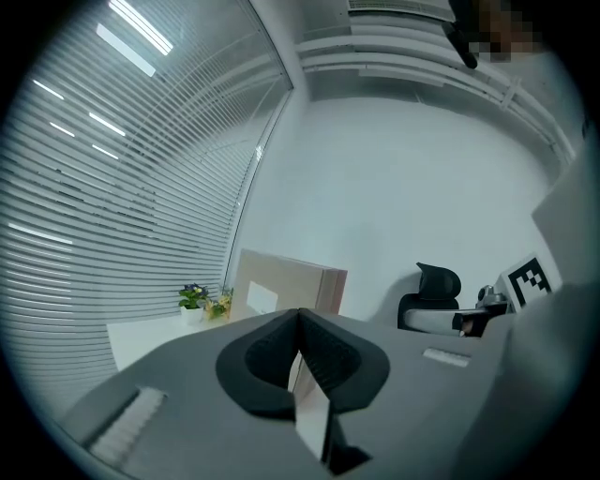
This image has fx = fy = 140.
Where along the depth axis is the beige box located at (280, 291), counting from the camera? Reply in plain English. In this image, the depth of the beige box located at (280, 291) is roughly 23.4 centimetres.
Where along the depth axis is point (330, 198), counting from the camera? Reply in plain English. In this image, the depth of point (330, 198) is roughly 84.7 centimetres.
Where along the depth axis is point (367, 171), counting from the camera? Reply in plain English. In this image, the depth of point (367, 171) is roughly 80.0 centimetres.
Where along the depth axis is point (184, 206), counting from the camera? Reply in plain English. In this image, the depth of point (184, 206) is roughly 42.6 centimetres.
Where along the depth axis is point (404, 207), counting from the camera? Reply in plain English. In this image, the depth of point (404, 207) is roughly 69.0 centimetres.
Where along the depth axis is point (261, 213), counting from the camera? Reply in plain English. In this image, the depth of point (261, 213) is roughly 81.3 centimetres.
